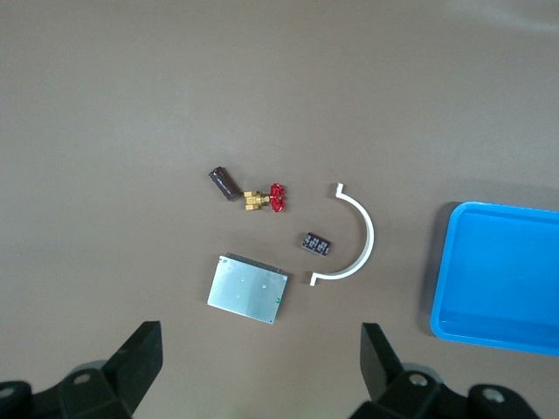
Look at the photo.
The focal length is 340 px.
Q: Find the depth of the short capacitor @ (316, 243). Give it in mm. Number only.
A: 624
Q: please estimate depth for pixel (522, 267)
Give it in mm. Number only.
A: 630
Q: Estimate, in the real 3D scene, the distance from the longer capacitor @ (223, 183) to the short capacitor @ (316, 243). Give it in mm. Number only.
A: 203
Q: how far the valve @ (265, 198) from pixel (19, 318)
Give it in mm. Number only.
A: 570
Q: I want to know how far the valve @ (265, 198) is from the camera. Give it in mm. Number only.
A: 623
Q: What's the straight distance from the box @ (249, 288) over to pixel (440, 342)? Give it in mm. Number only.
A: 389
